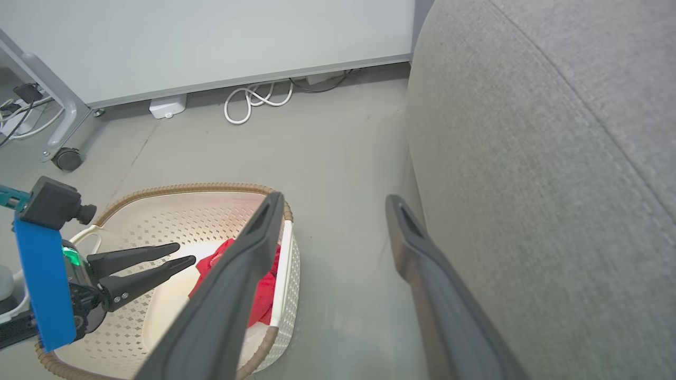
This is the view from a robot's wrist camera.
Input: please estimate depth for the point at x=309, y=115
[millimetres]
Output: ~673 mm
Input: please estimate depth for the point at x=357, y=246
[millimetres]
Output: ~451 mm
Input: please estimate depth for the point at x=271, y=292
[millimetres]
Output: ~337 mm
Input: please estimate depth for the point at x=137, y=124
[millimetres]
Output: ~752 mm
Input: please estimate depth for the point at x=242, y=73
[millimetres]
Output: ~664 mm
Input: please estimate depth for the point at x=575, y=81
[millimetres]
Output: ~131 mm
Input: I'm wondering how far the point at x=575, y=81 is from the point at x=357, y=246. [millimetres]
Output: ~369 mm
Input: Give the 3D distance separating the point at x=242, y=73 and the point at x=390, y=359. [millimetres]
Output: ~698 mm
